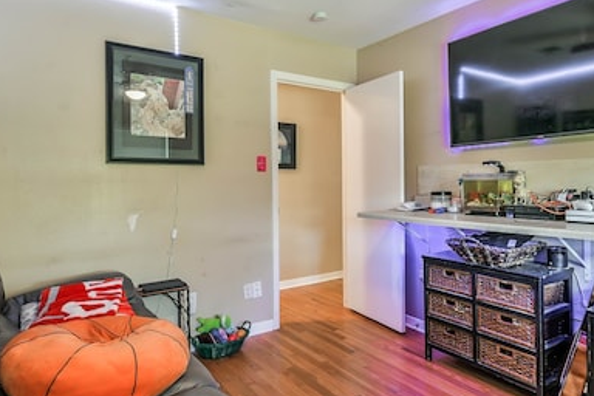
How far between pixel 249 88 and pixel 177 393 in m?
2.33

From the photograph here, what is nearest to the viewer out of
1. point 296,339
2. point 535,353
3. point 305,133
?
point 535,353

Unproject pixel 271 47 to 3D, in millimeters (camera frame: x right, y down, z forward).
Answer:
(-200, -1260, 3375)

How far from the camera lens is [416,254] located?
3345mm

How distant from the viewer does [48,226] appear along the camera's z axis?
2643 mm

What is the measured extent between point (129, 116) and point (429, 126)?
2.23 metres

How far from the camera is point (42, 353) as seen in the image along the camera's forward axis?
4.40ft

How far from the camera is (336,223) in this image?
5.13 meters

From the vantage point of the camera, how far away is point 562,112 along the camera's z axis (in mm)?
2245

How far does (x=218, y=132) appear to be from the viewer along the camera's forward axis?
3.17 meters

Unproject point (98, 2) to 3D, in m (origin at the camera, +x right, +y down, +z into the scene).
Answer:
(-1.28, -1.28, 2.72)

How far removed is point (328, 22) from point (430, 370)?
2618 mm

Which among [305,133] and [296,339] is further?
[305,133]

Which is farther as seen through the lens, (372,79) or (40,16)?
(372,79)

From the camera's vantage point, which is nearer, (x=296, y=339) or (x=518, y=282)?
(x=518, y=282)

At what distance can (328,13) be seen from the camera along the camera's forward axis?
2984mm

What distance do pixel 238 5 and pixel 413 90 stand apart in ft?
5.03

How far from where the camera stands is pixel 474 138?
9.08ft

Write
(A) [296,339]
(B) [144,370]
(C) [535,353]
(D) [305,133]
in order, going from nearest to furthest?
(B) [144,370], (C) [535,353], (A) [296,339], (D) [305,133]

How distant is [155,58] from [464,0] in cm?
222

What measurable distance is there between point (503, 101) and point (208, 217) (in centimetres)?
224

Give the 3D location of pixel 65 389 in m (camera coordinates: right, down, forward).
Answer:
(-0.68, 0.56, 1.30)

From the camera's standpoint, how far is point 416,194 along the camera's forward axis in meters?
3.38
